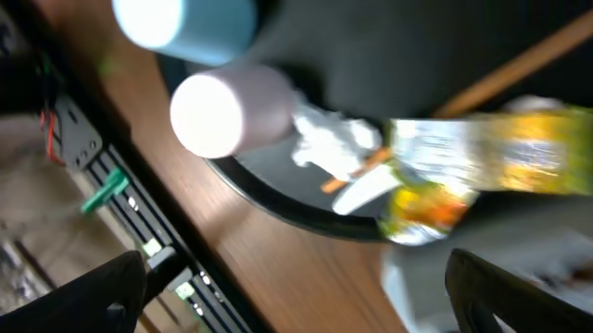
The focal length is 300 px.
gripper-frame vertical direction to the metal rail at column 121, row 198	down
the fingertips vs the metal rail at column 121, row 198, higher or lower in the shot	lower
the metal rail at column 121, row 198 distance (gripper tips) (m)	0.315
